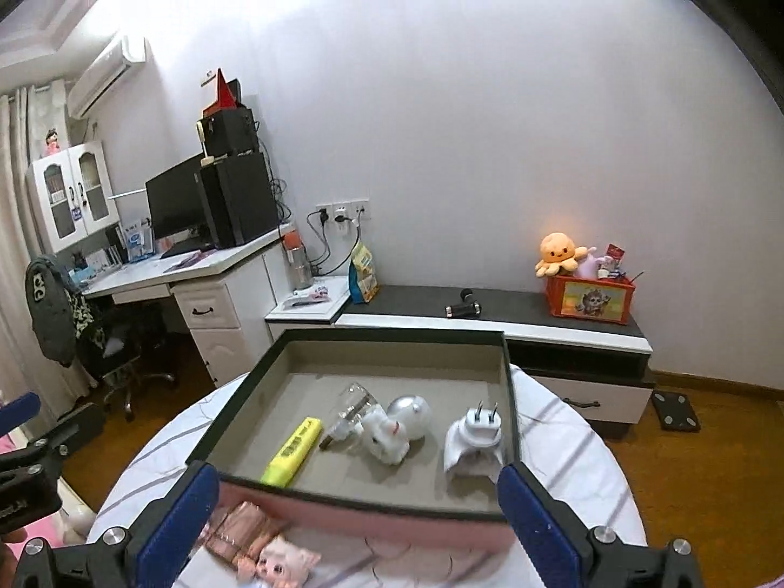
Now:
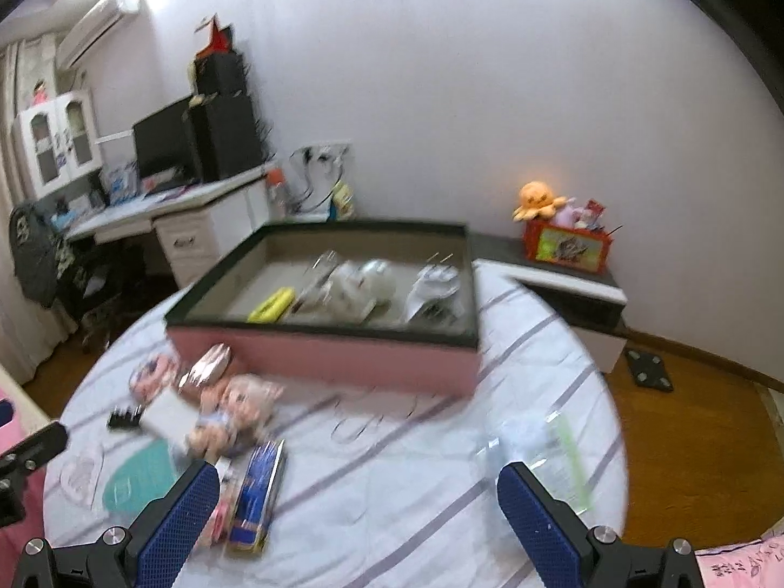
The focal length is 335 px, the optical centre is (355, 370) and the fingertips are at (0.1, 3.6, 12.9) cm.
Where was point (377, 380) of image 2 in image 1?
[413, 540]
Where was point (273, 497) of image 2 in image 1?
out of view
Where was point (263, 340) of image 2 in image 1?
[295, 504]
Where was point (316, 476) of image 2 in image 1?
out of view
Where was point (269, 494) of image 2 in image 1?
out of view
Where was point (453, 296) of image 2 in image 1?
[496, 445]
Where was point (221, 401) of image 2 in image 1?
[258, 568]
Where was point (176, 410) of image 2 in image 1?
[213, 575]
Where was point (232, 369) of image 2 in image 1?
[265, 527]
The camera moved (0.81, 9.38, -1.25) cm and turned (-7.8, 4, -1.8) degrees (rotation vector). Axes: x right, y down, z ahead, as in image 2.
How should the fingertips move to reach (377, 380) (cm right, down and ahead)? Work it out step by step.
Match in image 1: (413, 540)
Lens distortion: too large to triangulate
Estimated depth ≈ 26.2 cm
Right of the camera = (x - centre x) * depth / focal length = (377 - 355) * 26.2 / 335 = 1.7 cm
Down from the camera = (y - centre y) * depth / focal length = (380 - 370) * 26.2 / 335 = 0.8 cm
From the fingertips = (right, down, depth) - fingertips = (1.7, 0.8, 26.2) - (0.1, 3.6, 12.9) = (1.6, -2.8, 13.3) cm
Between the fingers? no
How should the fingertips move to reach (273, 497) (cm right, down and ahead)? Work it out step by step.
Match in image 1: out of view, so can't triangulate
Estimated depth ≈ 20.2 cm
Right of the camera ≈ -5.4 cm
Down from the camera ≈ 8.2 cm
From the fingertips = (right, down, depth) - fingertips = (-5.4, 8.2, 20.2) - (0.1, 3.6, 12.9) = (-5.5, 4.6, 7.3) cm
Between the fingers? no
